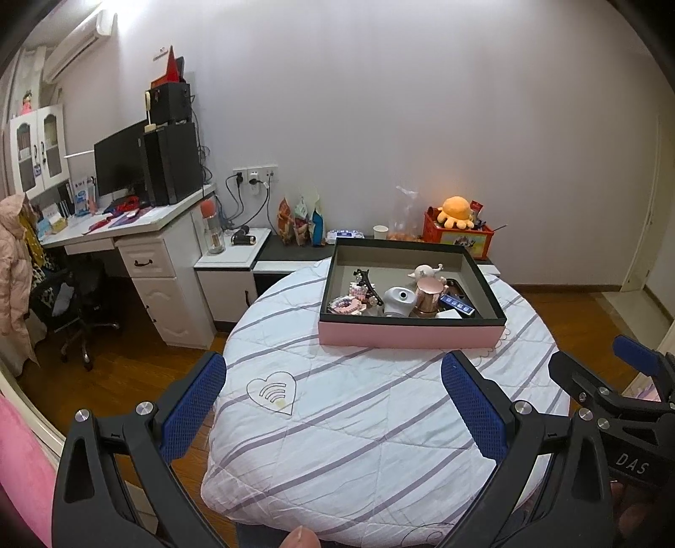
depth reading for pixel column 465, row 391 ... 0.083 meters
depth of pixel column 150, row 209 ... 0.970 meters
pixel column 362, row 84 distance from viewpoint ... 0.980 meters
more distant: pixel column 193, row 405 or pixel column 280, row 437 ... Pixel column 280, row 437
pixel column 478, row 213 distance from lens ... 1.233 meters
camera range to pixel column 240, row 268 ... 1.116 meters
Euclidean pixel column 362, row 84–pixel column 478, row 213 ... 0.905 meters
